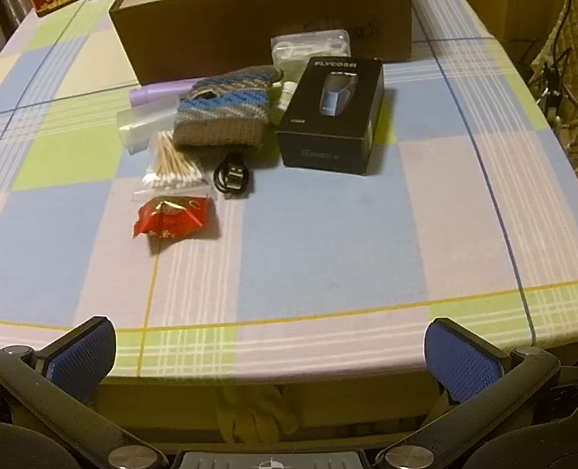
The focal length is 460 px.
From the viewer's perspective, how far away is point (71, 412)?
0.068 metres

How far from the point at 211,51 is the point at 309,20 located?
122 mm

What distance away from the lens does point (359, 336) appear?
13.30 inches

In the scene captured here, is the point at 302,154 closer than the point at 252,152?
Yes

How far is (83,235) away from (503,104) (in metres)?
0.457

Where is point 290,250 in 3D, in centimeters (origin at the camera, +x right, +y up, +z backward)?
(0.1, -1.4, -39.1)

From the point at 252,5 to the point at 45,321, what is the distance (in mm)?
384

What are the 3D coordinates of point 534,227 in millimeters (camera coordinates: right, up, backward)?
(209, 4, -365)

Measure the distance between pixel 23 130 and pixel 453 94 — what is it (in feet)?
1.818

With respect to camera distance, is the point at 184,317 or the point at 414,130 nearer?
the point at 184,317

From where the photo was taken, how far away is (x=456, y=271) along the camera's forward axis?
1.166ft

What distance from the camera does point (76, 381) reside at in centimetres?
10.1

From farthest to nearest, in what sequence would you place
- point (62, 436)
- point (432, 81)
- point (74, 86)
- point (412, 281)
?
point (74, 86) > point (432, 81) > point (412, 281) > point (62, 436)

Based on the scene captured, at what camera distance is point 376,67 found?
45.4 cm

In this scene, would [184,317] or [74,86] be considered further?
[74,86]

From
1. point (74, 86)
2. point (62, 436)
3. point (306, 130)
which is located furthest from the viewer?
point (74, 86)

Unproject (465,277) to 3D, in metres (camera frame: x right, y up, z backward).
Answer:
(0.138, -0.034, -0.351)

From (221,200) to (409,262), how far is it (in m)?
0.181

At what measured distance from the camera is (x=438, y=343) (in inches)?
4.83

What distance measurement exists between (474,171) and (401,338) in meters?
0.178

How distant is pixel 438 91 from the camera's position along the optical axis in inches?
19.07

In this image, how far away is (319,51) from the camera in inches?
19.16

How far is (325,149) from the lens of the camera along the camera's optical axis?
1.363 ft
